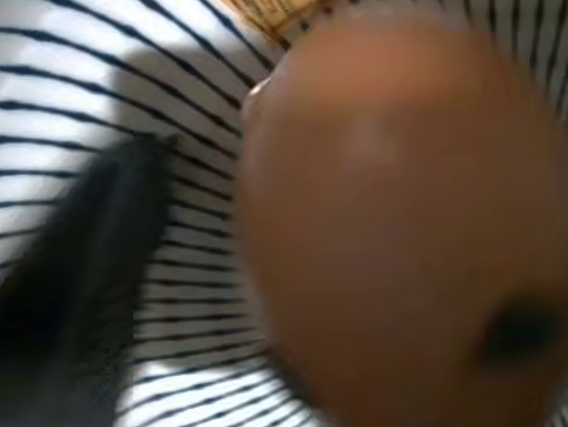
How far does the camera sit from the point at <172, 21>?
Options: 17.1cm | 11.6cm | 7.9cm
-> 11.6cm
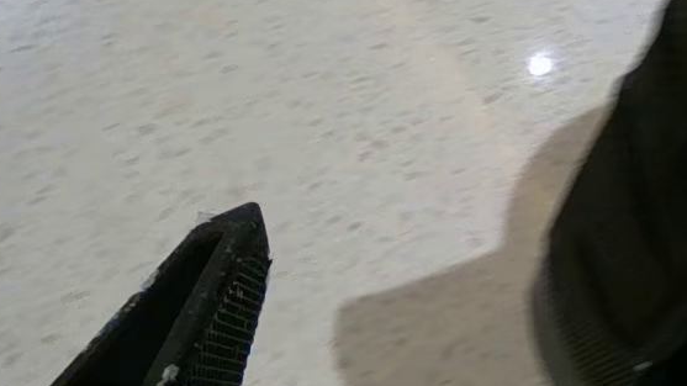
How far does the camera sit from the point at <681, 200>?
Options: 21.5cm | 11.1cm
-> 11.1cm
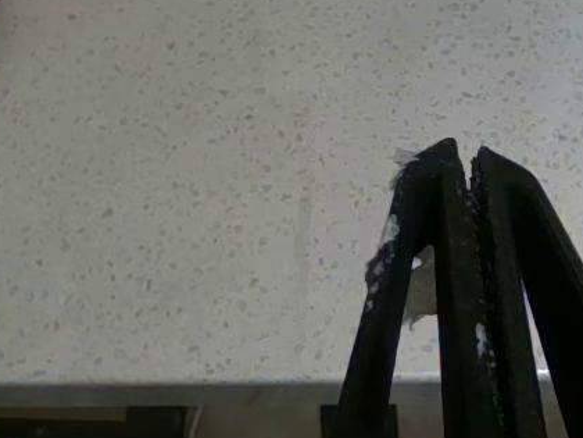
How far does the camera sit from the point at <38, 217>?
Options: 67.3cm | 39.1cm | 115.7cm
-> 39.1cm
